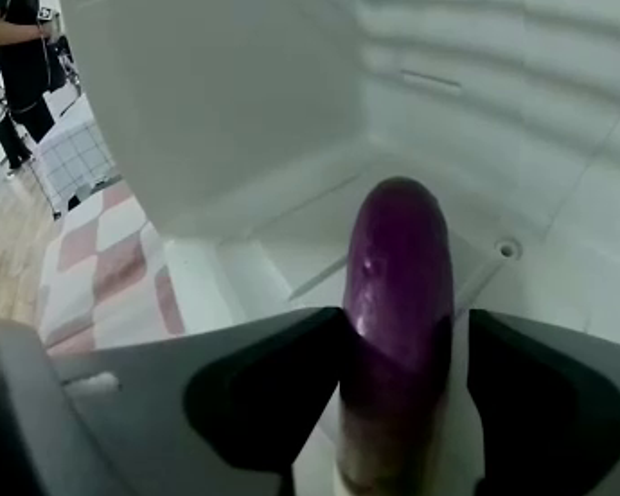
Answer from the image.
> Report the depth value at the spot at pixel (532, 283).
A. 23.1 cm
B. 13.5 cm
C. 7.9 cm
B. 13.5 cm
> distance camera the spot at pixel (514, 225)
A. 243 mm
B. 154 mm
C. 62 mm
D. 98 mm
B. 154 mm
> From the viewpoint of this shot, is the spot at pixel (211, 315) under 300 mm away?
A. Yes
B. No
A. Yes
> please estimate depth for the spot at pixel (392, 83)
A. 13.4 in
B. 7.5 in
B. 7.5 in
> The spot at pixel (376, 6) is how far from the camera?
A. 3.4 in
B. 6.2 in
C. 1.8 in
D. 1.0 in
B. 6.2 in
